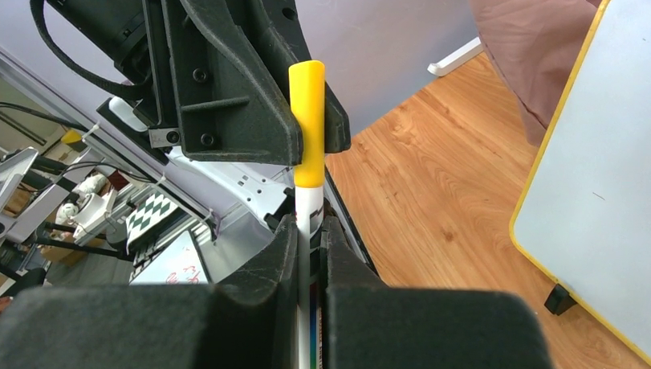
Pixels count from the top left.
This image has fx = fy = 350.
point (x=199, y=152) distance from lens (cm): 16.2
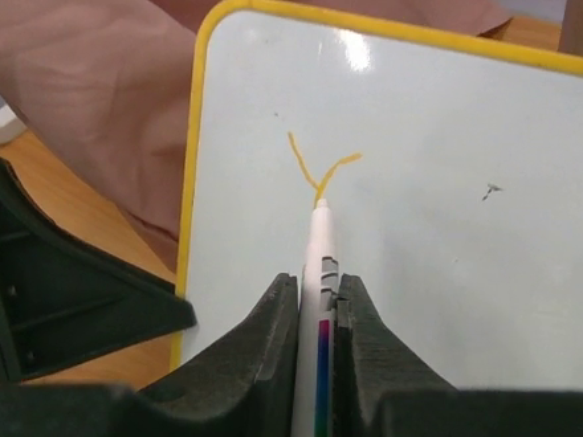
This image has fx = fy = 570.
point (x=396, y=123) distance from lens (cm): 20.9
